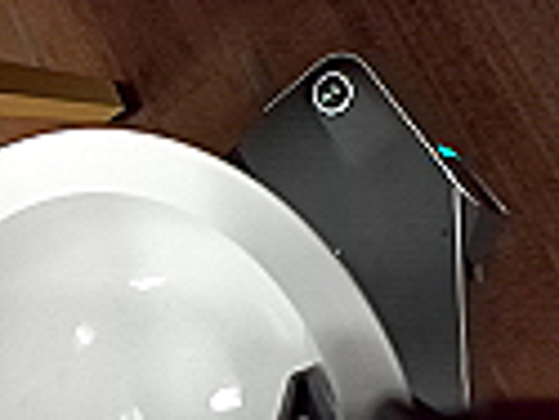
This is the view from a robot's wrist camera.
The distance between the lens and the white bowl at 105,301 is 17.9 cm.
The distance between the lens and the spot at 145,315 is 17.9 cm.
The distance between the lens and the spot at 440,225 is 48.3 cm.
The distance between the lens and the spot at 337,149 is 54.2 cm.
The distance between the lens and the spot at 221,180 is 14.0 cm.
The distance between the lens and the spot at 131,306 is 17.9 cm.
